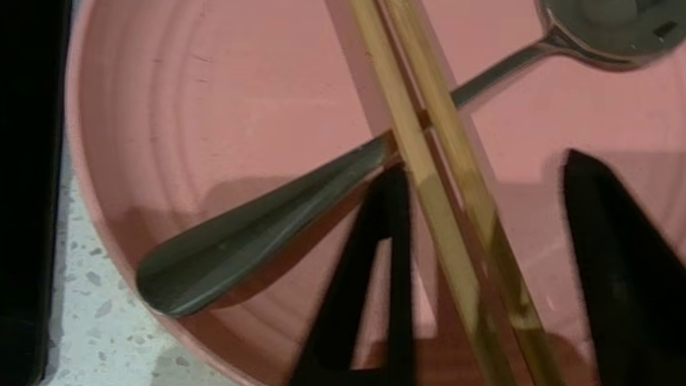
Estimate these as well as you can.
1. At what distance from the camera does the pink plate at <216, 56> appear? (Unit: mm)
approximately 196 millimeters
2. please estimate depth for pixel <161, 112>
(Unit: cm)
approximately 18.8 centimeters
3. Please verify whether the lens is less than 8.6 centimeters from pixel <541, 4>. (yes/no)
no
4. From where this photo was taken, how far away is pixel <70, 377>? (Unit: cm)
approximately 17.9 centimeters
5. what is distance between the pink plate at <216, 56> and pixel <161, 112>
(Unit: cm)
approximately 2.4 centimeters
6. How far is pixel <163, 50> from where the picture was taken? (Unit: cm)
approximately 19.3 centimeters
